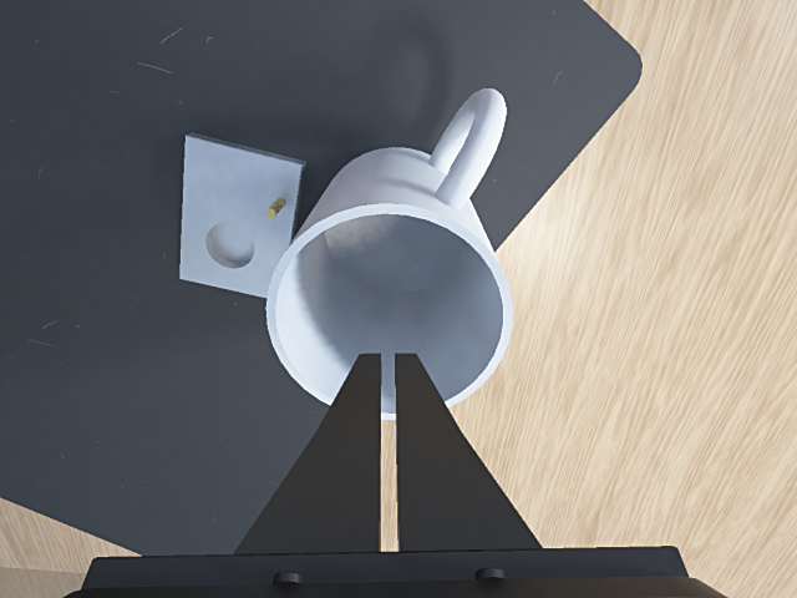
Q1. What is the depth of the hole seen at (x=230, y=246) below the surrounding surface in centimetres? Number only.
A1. 0.8

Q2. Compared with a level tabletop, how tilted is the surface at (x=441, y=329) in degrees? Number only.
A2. 90

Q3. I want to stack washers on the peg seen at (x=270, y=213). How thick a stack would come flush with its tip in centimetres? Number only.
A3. 2.0

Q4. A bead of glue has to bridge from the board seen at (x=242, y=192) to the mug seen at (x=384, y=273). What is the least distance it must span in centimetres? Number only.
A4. 1.1

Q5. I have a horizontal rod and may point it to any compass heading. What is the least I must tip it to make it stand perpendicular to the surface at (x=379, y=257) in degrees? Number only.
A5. 90

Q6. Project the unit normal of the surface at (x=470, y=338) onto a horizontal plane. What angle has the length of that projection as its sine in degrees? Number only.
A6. 90

